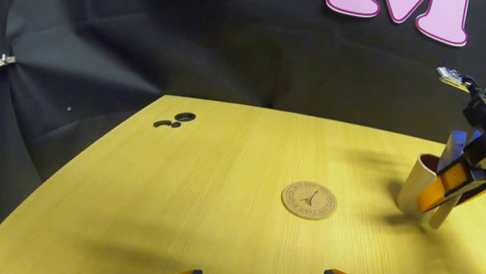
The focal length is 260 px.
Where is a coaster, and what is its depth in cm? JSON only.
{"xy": [308, 199], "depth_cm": 40.0}
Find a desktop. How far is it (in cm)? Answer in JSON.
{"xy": [205, 204], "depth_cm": 36.3}
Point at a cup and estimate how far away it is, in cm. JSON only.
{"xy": [415, 182], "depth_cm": 36.9}
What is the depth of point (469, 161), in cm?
22.1
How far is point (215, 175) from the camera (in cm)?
42.6
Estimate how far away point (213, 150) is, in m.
0.493
